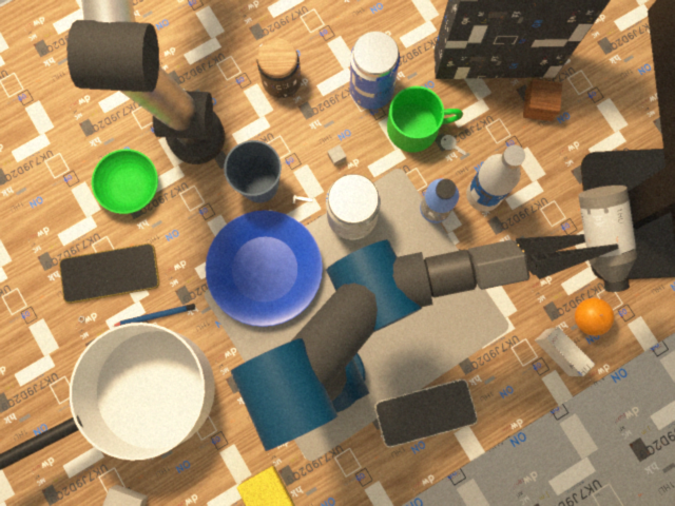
How far is it from the spot at pixel (545, 82) over to the pot located at (133, 394)?
0.85 m
Which lies at the greater depth: the cube located at (542, 100) or the spot at pixel (525, 486)?
the spot at pixel (525, 486)
what depth is the pot located at (133, 394) at
1.25 m
